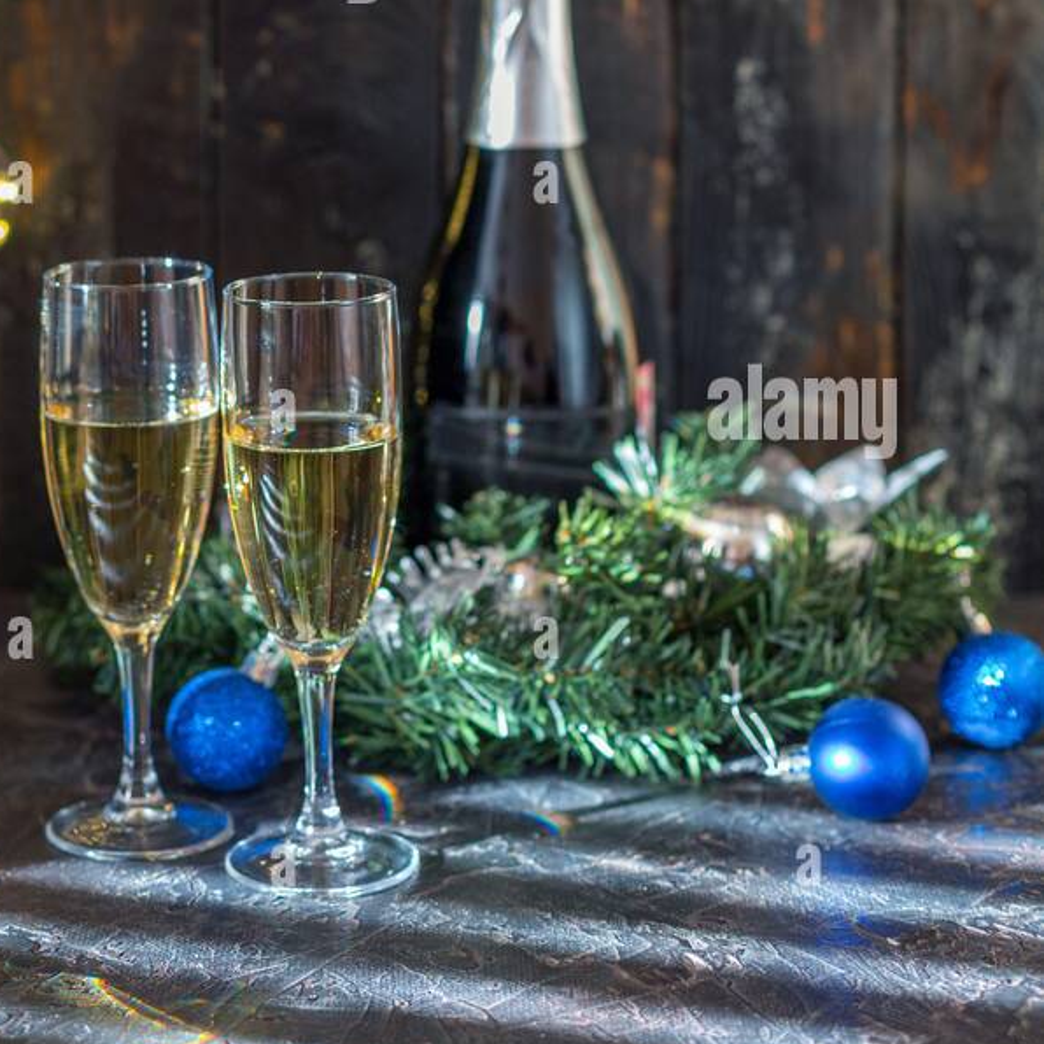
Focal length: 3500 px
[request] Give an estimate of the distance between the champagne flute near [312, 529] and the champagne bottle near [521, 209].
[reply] That's roughly 0.29 metres.
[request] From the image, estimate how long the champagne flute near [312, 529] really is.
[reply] Roughly 0.20 metres.
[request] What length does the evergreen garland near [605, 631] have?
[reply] Estimated 0.34 metres.
